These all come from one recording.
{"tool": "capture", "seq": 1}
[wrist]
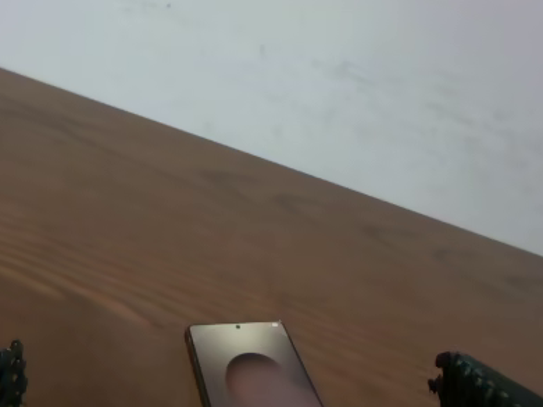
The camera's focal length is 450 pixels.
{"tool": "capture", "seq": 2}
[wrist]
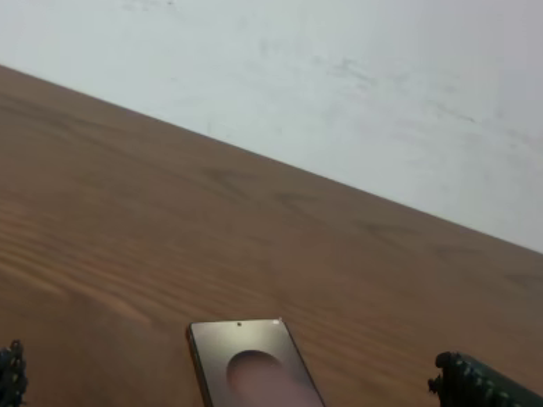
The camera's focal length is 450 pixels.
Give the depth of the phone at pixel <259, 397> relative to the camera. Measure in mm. ~276 millimetres
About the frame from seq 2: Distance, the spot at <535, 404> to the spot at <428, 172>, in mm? ~590 millimetres
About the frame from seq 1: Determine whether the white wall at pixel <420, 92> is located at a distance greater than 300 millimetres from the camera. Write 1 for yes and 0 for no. 1
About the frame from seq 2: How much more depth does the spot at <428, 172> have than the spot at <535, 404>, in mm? ~560 millimetres
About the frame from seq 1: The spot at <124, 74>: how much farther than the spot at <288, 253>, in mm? ~128 millimetres
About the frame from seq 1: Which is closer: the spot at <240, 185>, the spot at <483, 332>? The spot at <483, 332>
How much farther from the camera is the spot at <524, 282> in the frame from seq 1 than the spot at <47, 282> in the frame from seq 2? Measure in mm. 282 millimetres
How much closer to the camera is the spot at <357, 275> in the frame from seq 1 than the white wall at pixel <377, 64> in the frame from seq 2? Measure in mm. 104 millimetres
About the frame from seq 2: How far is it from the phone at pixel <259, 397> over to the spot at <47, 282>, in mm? ~164 millimetres
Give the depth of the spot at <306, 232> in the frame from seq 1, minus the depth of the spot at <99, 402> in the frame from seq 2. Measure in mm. 247 millimetres
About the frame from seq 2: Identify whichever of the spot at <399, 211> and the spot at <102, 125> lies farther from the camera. The spot at <399, 211>
